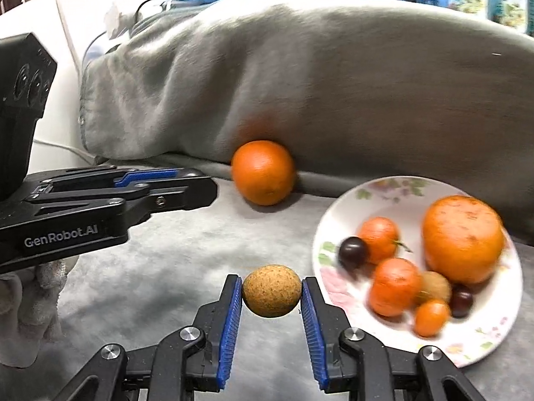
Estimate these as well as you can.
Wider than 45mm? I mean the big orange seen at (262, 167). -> yes
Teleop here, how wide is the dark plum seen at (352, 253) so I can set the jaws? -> 23mm
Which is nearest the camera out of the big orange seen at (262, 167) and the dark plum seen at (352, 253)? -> the dark plum
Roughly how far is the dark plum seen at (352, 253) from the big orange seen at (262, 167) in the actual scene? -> 117mm
